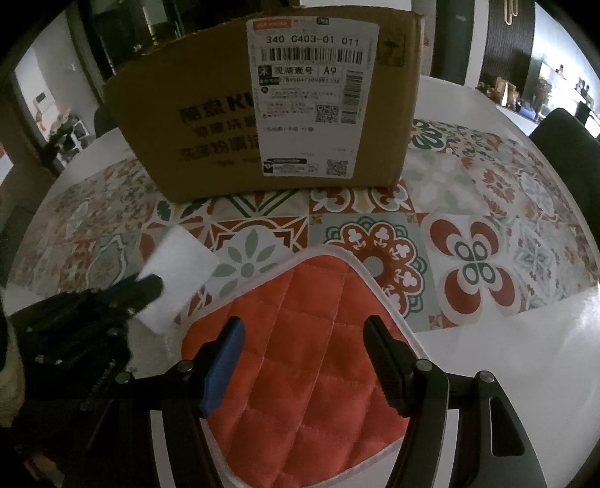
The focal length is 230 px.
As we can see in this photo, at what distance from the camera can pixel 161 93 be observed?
0.107 m

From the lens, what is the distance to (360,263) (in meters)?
0.160

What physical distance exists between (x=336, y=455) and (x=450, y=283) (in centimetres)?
14.0

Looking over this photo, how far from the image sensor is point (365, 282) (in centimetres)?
15.2

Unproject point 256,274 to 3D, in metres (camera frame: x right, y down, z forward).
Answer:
(-0.034, 0.011, 0.166)

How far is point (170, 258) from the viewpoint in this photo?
0.499 ft

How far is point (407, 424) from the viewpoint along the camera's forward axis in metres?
0.101

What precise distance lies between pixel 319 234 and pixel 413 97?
0.412 ft

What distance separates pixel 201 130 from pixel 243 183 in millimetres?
62

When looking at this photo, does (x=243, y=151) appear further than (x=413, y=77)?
Yes

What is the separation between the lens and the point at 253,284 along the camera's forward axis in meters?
0.160

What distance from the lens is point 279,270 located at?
0.162 metres

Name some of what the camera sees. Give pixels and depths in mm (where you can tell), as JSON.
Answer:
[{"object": "bench", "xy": [525, 338]}, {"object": "tile-patterned mat", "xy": [469, 263], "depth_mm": 152}, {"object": "cardboard box", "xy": [210, 124], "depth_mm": 137}]

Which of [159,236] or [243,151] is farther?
[159,236]

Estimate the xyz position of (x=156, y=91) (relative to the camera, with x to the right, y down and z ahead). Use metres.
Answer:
(-0.103, -0.117, 0.104)

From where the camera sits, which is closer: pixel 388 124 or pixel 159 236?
pixel 388 124

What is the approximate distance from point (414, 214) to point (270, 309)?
5.51 inches

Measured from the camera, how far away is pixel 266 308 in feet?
0.489
